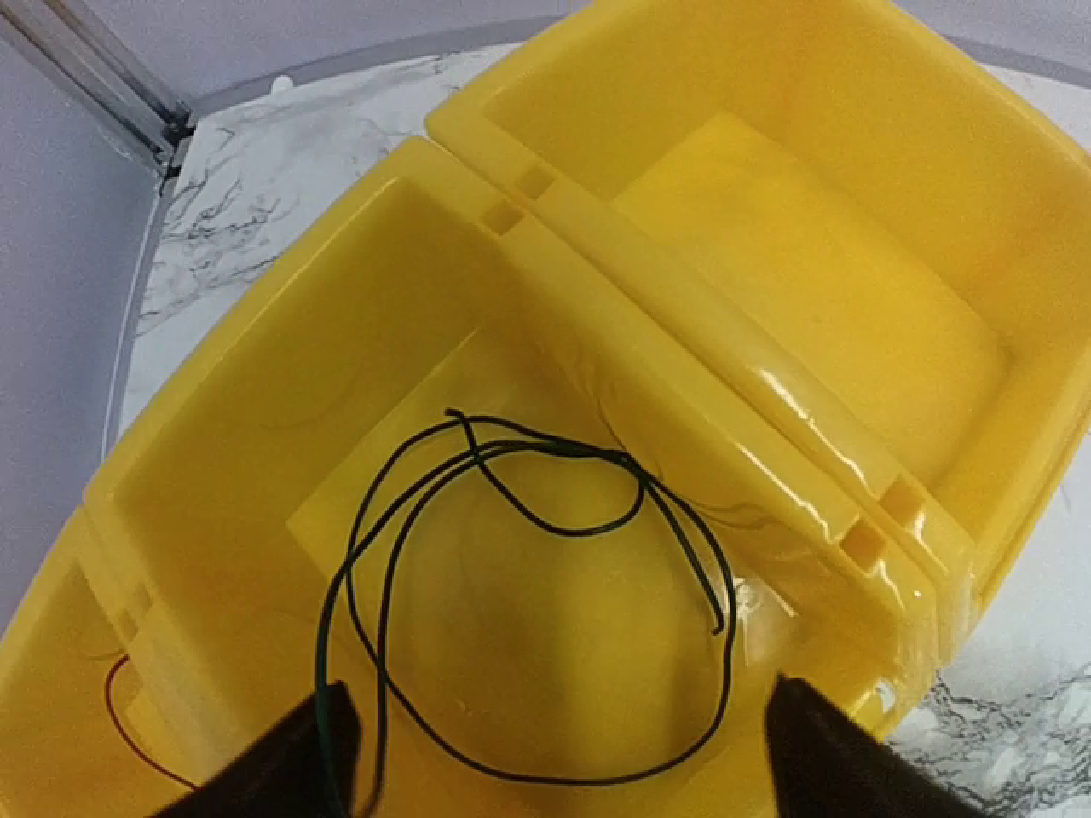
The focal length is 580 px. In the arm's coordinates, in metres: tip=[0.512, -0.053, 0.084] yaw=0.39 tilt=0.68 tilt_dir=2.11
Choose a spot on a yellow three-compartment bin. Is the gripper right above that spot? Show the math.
Yellow three-compartment bin: at (771, 251)
Going straight down, the gripper lands at: (589, 658)
Offset right in the picture ≈ 0.064 m
Offset up in the picture ≈ 0.125 m
Picture right, in the arm's axes = (cos(yaw), sin(yaw)) = (cos(0.39), sin(0.39)) = (0.925, 0.380)
Picture up, in the arm's axes = (-sin(yaw), cos(yaw)) = (-0.380, 0.925)
Move = offset right × picture right + offset up × picture up = 0.064 × (0.925, 0.380) + 0.125 × (-0.380, 0.925) = (0.012, 0.140) m
Goal = tip + move = (0.512, -0.053) + (0.012, 0.140) = (0.524, 0.087) m
Length of the move = √(0.012² + 0.140²) = 0.141 m
Lined up (within 0.02 m)? 0.141 ≥ 0.02, so no
